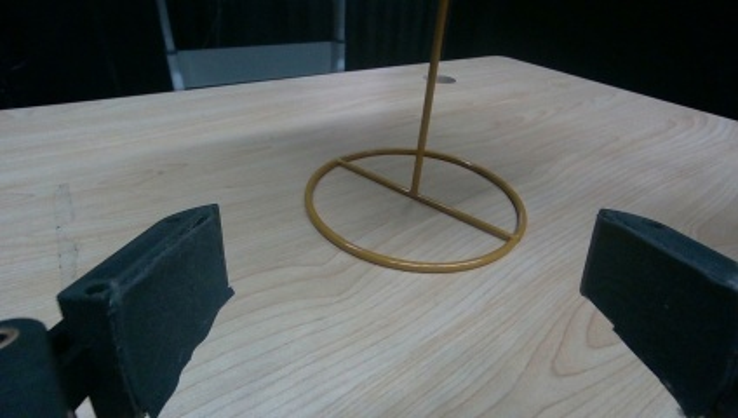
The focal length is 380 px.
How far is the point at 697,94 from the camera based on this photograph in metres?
0.976

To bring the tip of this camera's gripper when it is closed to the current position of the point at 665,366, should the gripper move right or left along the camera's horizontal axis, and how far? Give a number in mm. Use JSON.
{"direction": "right", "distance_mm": 46}

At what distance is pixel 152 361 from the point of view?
0.064m

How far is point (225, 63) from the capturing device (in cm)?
162.2

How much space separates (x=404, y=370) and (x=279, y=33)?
6.844 feet

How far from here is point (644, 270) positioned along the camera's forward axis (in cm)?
7.4

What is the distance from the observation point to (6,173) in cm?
27.9

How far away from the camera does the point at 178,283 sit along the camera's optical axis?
71 mm

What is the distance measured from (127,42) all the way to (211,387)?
5.287ft

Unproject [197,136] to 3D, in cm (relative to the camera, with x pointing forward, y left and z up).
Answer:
(35.3, 16.1, 6.8)

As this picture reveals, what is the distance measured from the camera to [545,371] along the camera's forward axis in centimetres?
16.8

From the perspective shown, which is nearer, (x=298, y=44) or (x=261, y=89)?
(x=261, y=89)

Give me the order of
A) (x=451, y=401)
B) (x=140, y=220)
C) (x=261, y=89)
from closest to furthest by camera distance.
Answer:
1. (x=451, y=401)
2. (x=140, y=220)
3. (x=261, y=89)

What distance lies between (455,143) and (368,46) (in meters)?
2.252

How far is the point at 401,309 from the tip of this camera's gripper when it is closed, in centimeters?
9.2

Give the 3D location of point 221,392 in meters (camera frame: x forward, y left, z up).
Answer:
(0.152, 0.060, -0.074)

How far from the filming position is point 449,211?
10.51 inches

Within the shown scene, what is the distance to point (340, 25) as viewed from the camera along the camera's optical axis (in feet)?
5.782

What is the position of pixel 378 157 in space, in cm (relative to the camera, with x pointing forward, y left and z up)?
(33.9, -0.8, 4.6)

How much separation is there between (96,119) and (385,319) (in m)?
0.363

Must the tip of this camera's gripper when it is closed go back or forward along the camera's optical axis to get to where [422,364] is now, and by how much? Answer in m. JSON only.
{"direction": "forward", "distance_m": 0.055}

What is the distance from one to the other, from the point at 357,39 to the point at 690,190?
229.6 centimetres

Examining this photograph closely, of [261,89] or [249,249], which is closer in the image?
[249,249]

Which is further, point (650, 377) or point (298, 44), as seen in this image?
point (298, 44)

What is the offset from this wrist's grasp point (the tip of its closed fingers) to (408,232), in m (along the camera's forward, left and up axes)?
(0.134, -0.016, -0.008)

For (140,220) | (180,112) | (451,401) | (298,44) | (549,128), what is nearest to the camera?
(451,401)

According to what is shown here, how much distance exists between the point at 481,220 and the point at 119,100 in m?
0.412
